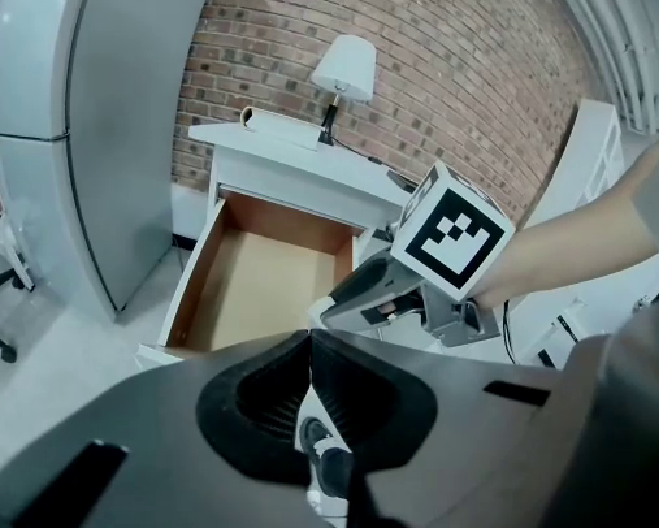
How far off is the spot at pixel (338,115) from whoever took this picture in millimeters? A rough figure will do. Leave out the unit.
670
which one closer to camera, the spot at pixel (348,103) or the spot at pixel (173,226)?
spot at pixel (348,103)
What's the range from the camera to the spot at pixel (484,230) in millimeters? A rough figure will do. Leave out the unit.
111
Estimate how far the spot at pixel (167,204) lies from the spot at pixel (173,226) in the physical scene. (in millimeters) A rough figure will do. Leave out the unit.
164
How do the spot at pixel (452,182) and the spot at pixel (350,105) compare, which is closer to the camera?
spot at pixel (452,182)
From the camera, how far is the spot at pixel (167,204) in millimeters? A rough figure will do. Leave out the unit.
714
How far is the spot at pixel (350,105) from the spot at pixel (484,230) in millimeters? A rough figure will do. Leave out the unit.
820
